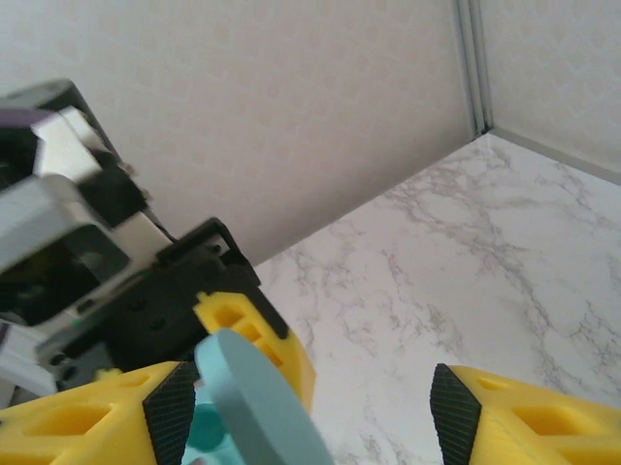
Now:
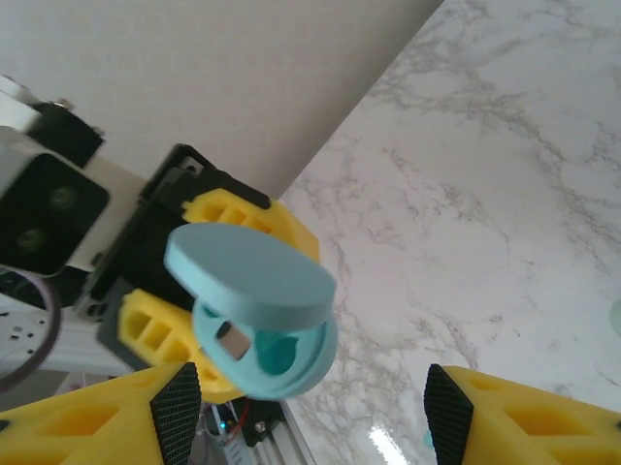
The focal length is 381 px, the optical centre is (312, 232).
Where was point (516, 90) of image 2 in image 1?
[520, 244]
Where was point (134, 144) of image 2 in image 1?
[152, 162]
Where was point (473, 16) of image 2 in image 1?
[497, 164]
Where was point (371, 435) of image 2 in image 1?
out of view
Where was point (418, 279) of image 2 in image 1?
[380, 393]
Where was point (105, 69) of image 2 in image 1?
[156, 88]
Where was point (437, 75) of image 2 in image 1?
[452, 202]
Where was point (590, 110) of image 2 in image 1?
[583, 288]
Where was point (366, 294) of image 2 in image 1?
[323, 390]
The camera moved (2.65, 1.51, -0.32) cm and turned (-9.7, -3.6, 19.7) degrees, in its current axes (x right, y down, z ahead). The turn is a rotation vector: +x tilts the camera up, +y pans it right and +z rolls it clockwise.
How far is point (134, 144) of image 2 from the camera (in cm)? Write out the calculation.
In image 1: (152, 162)
Lens distortion: small
With the camera's turn undone = (152, 162) rotated by (9.7, 3.6, -19.7) degrees = (149, 152)
Shift in x = 149 − 134 = 15 px
Pixels from centre = 149 − 312 = -163 px
Depth = (focal length × move right − pixels from centre × move ahead) / shift = (381 × 2.65 − (-163) × (-0.32)) / 15 = (1009.65 − 52.16) / 15 = 957.49 / 15 = 63.8 cm
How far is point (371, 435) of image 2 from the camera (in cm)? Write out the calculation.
In image 1: out of view, so can't triangulate
Depth ≈ 43.5 cm
